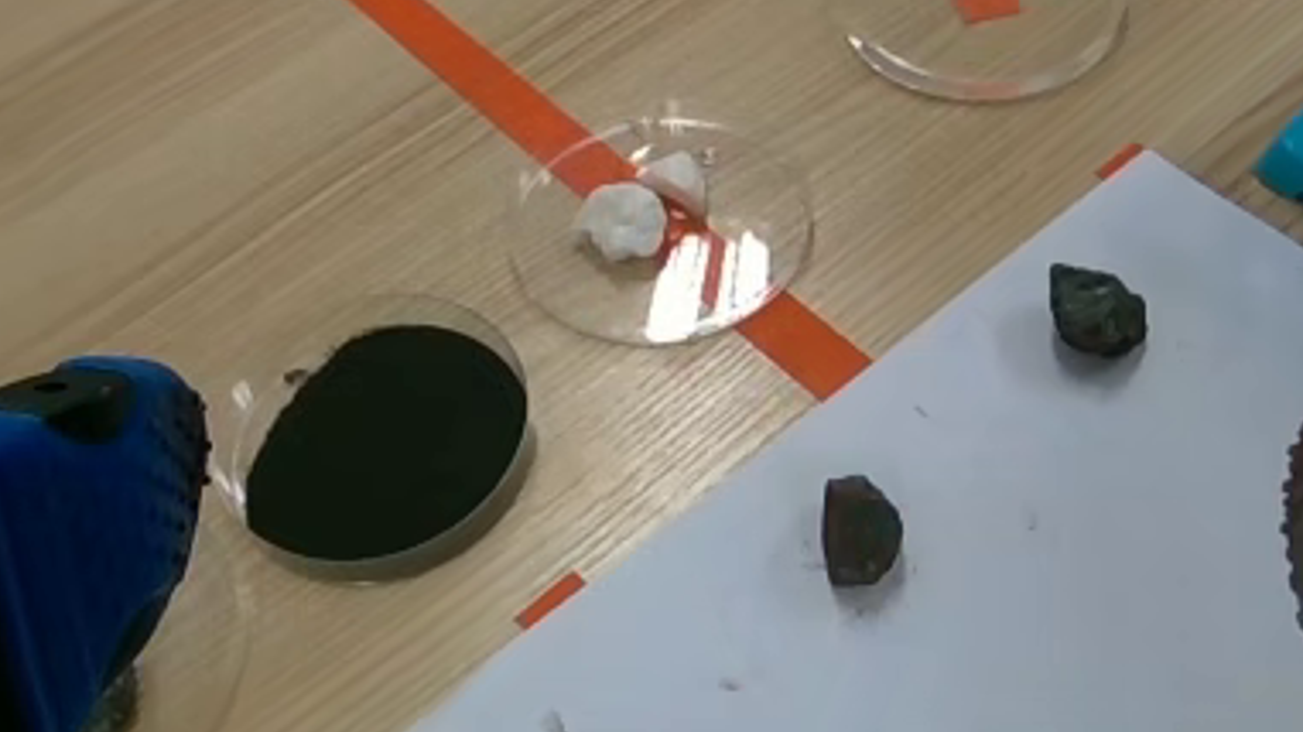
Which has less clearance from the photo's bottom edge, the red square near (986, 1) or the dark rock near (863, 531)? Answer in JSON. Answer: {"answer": "the dark rock"}
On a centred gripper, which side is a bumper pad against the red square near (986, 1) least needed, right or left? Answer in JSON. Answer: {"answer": "left"}
